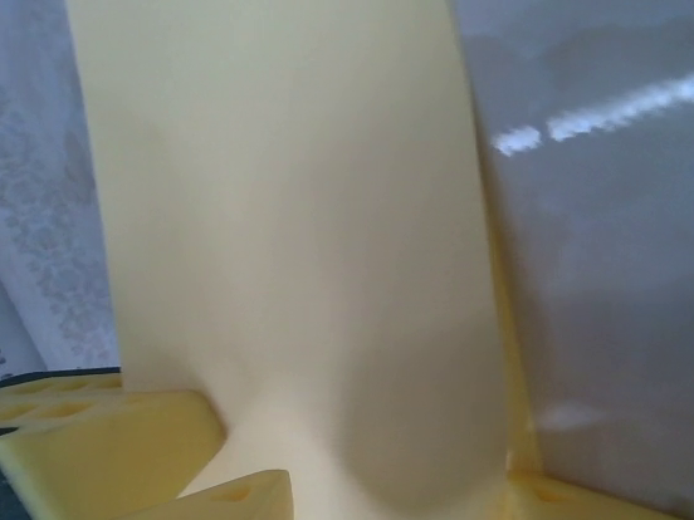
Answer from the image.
The depth of the paper seen at (x=284, y=153) is 0.095 meters.
Centering the tool tip on the paper seen at (x=284, y=153) calls for a sideways translation of 0.021 meters left.
